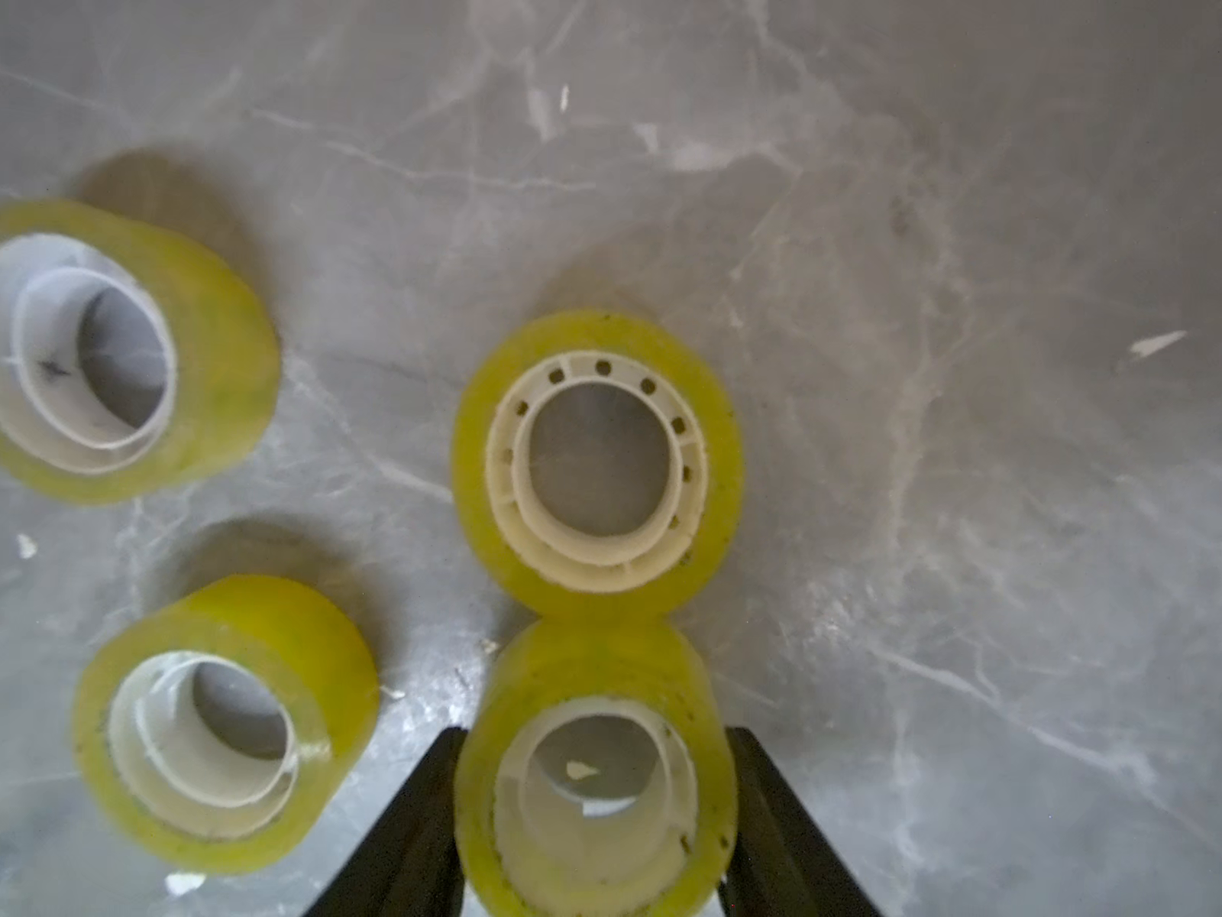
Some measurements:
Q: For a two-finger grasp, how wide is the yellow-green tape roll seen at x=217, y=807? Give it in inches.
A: 1.8 in
